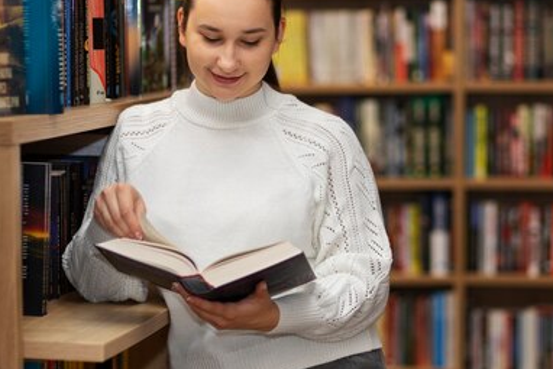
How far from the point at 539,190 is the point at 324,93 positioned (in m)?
0.76

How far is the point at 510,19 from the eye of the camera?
414 centimetres

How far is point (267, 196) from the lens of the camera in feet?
6.29

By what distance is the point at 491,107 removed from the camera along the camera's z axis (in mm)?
4351

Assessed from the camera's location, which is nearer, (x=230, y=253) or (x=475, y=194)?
(x=230, y=253)

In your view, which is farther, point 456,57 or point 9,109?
point 456,57

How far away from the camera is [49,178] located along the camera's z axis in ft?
6.38

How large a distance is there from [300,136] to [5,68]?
44 centimetres

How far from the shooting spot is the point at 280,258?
1673 mm

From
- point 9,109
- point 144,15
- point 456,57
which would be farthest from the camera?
point 456,57

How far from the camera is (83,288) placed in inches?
80.7

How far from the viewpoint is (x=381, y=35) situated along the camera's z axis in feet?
13.7

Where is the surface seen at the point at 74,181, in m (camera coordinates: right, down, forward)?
(-0.32, 0.00, 2.13)

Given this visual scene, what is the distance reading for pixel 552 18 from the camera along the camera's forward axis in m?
4.15

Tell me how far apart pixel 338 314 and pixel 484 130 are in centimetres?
239

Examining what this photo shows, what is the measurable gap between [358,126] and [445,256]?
489 millimetres

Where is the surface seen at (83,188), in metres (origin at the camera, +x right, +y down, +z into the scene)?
(-0.31, 0.01, 2.16)

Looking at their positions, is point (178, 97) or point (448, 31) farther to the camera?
point (448, 31)

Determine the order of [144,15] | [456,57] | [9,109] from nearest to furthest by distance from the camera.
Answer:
[9,109] → [144,15] → [456,57]

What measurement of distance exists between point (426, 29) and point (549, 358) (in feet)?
3.58

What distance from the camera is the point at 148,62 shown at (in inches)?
95.3

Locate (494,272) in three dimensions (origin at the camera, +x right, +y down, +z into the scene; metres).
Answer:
(0.68, 0.28, 4.20)

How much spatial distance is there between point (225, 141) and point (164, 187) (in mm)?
111
